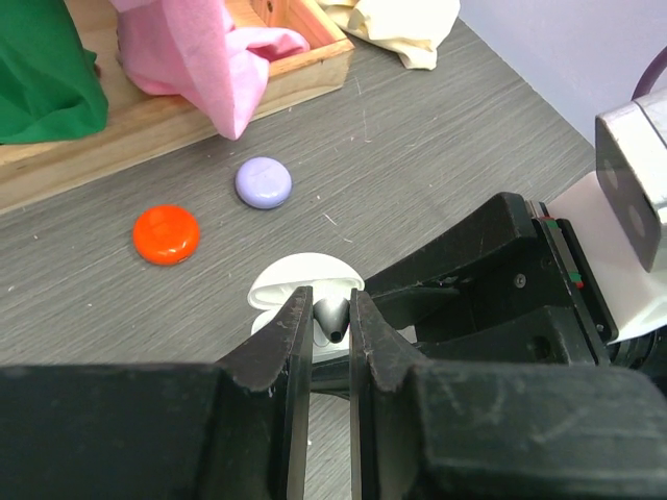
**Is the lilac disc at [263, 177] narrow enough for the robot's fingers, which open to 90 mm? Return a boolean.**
True

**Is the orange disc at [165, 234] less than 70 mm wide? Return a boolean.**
True

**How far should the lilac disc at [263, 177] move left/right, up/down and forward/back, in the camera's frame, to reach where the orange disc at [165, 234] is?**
68 mm left, 52 mm down and 44 mm back.

